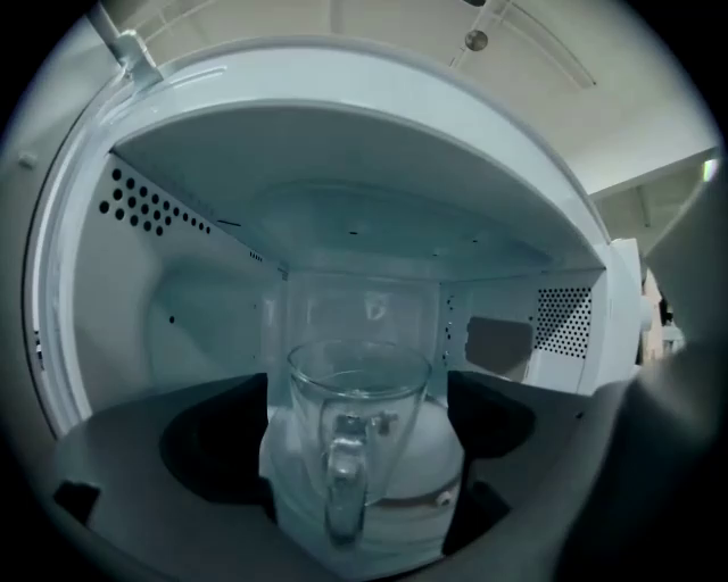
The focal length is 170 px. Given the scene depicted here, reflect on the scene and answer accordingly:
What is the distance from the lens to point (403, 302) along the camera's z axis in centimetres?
31.2

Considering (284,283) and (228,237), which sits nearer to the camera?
(228,237)

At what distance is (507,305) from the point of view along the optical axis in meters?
0.180

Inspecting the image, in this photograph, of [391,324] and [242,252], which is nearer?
[242,252]

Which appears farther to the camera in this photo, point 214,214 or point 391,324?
point 391,324

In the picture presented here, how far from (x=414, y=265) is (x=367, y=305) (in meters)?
0.106

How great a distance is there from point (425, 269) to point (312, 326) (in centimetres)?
20.5

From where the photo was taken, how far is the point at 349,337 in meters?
0.289

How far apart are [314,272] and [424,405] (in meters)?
0.255

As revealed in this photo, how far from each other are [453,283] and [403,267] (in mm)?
114

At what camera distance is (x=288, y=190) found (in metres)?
0.056

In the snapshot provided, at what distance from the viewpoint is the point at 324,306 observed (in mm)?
280

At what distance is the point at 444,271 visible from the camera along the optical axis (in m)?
0.252

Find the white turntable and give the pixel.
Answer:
(427,483)

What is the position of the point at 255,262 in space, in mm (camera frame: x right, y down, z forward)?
(-98, -27, 140)

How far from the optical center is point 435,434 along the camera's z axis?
14.1 centimetres

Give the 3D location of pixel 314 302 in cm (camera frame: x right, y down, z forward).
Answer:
(-8.1, 1.9, 27.7)

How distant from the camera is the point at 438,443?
0.128 metres
